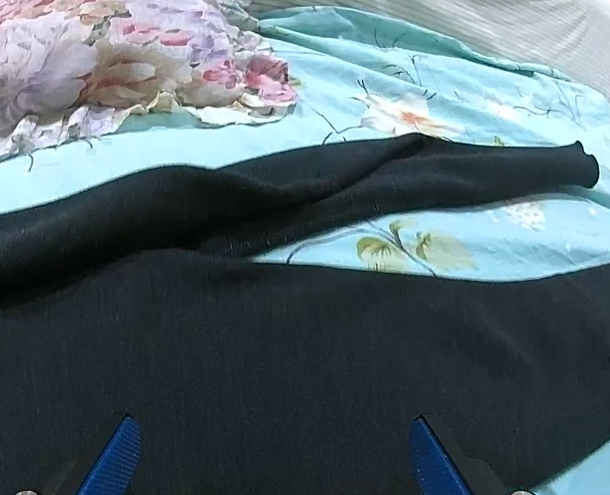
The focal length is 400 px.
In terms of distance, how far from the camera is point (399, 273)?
0.23 m

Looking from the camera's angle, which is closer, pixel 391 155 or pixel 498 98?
pixel 391 155

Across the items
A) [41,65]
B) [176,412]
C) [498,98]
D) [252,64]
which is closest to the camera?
[176,412]

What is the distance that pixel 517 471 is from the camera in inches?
5.78

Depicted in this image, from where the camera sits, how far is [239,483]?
0.422ft

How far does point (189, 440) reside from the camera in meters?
0.14

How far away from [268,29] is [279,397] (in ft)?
1.49

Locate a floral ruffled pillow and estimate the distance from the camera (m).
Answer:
[84, 64], 0.312 m

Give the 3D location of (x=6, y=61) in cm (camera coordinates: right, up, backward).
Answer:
(-27.6, 19.5, -28.3)

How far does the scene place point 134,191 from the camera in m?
0.20

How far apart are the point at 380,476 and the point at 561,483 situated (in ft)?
0.33

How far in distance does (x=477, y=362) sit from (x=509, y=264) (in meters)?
0.10

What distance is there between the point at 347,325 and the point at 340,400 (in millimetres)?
41

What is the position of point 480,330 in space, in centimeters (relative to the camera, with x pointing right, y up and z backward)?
(9.7, -4.2, -20.4)

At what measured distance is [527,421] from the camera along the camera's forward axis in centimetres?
16.6

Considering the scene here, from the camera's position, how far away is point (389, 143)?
0.32 meters

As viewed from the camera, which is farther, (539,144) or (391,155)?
(539,144)

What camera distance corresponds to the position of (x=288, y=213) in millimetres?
242
